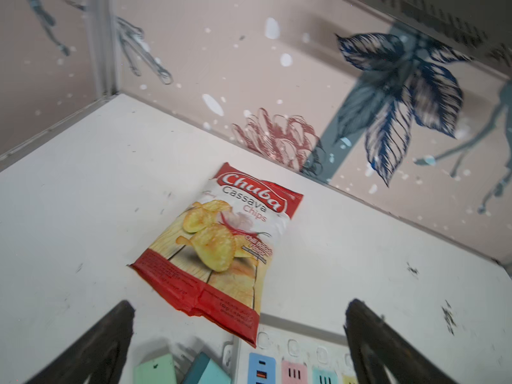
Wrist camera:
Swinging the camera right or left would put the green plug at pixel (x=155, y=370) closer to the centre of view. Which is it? left
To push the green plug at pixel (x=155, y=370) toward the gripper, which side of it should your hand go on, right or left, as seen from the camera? left
